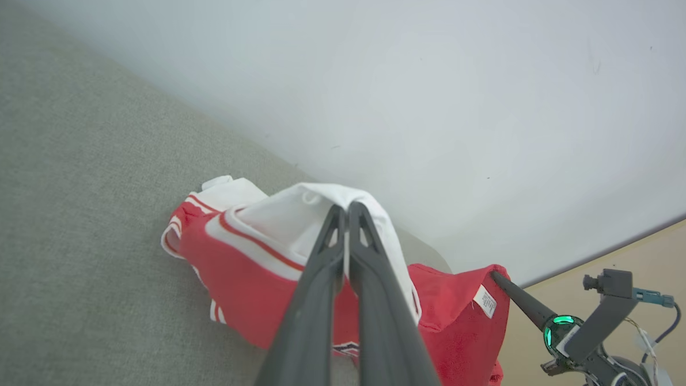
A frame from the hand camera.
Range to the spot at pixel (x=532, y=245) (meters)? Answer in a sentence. In camera coordinates, the spot at pixel (x=532, y=245) has a depth of 0.940m.
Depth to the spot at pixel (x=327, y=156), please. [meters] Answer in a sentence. The spot at pixel (x=327, y=156) is at a depth of 0.598m.
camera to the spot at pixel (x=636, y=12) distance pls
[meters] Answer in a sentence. From the lens, the spot at pixel (x=636, y=12) is about 0.431m away.
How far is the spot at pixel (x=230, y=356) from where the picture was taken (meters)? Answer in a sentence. The distance from the camera to the spot at pixel (x=230, y=356) is 0.214m.
